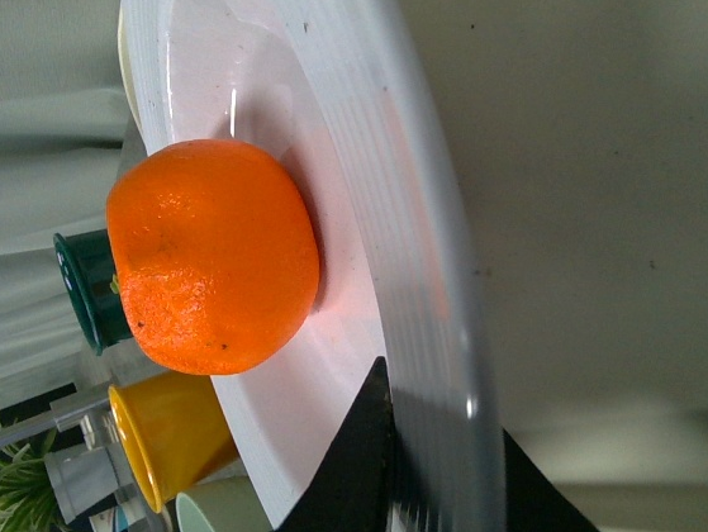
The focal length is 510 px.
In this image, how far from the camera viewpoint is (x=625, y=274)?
3.92 inches

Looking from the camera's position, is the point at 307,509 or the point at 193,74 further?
the point at 193,74

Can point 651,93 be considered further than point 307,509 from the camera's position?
Yes

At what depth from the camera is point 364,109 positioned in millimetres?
62

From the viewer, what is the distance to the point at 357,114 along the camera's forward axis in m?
0.064

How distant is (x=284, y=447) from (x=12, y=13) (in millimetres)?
241

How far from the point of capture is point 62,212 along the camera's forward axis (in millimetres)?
465

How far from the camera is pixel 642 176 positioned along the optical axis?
9.1 centimetres

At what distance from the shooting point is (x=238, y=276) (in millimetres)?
130

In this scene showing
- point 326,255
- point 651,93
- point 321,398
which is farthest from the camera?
point 321,398

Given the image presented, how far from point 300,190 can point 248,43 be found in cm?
4.5

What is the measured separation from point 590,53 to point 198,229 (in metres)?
0.095

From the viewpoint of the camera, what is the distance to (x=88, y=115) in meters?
0.359

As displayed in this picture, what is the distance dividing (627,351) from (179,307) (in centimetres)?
10.4

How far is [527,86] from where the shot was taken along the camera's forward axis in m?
0.103

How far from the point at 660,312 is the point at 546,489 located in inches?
1.93

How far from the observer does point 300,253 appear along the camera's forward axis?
0.461 feet

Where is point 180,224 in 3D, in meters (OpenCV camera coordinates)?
(-0.044, -0.010, 0.127)

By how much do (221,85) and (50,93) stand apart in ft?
0.684

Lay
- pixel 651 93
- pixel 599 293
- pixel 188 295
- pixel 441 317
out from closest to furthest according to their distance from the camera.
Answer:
pixel 441 317, pixel 651 93, pixel 599 293, pixel 188 295

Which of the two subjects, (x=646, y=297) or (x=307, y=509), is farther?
(x=646, y=297)

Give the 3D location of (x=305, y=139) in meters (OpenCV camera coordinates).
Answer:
(-0.014, -0.036, 0.143)

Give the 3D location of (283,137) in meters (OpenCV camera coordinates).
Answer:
(-0.022, -0.039, 0.152)
